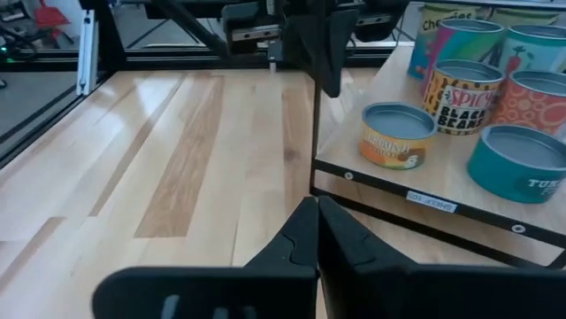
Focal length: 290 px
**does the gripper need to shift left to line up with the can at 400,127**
No

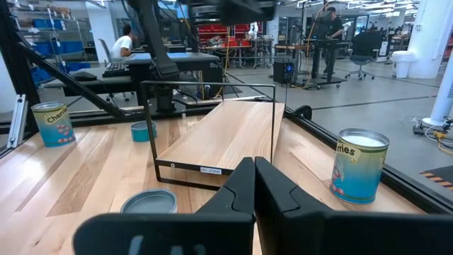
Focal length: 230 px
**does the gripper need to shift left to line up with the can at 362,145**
No

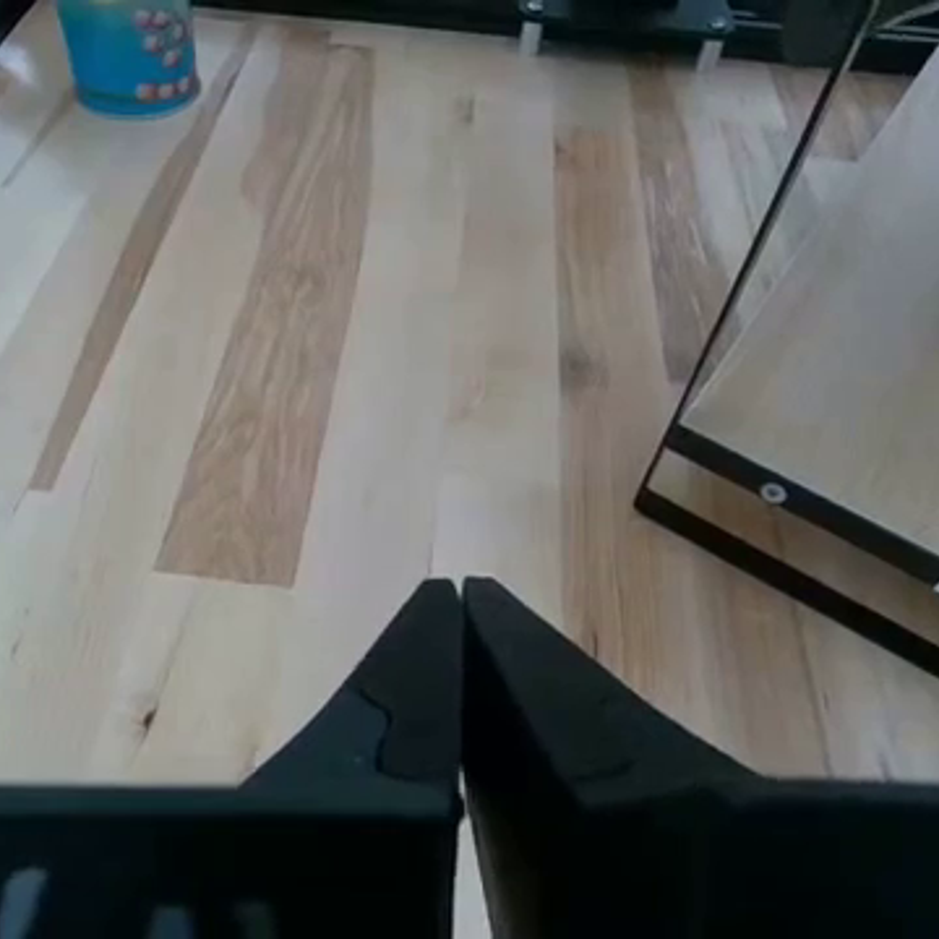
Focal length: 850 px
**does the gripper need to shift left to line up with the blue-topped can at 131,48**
Yes

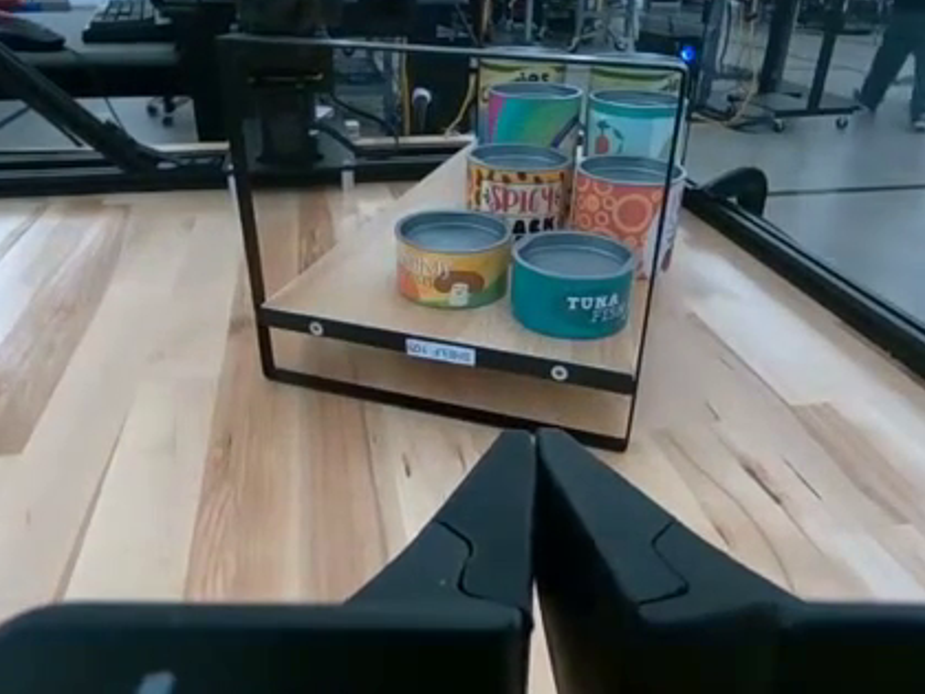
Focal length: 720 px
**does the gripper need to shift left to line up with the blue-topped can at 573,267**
No

